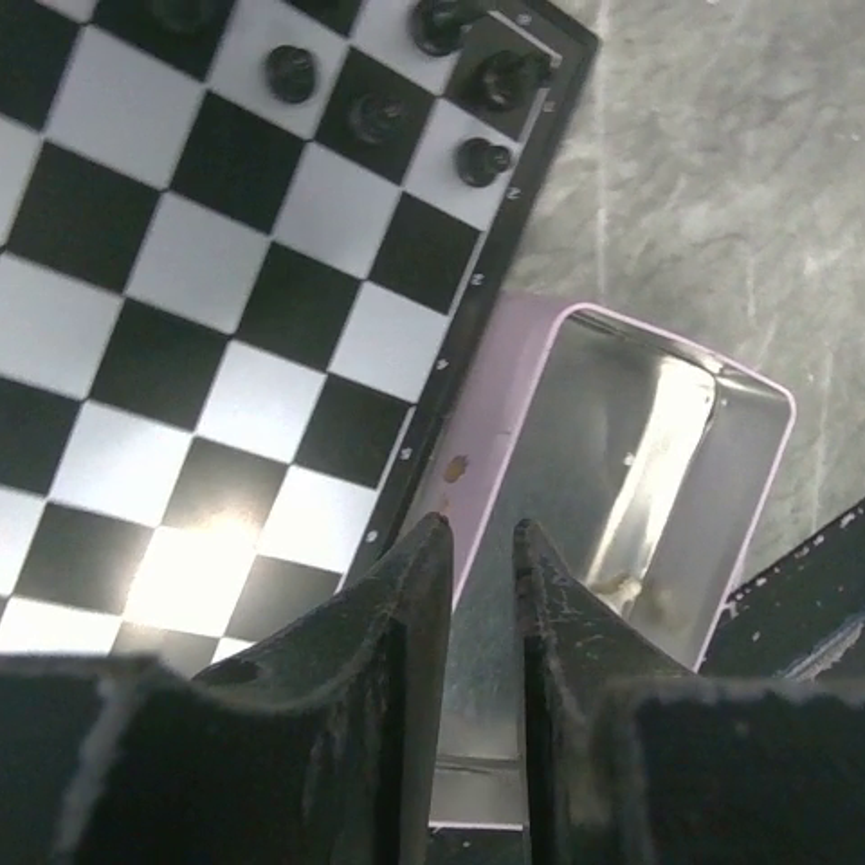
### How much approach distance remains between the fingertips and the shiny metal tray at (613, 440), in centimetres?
Around 12.4 cm

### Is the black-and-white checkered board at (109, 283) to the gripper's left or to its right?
Left

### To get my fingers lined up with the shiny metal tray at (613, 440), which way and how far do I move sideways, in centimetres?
Right 4.7 cm

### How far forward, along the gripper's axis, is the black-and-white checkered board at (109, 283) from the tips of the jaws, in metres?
Around 0.091 m

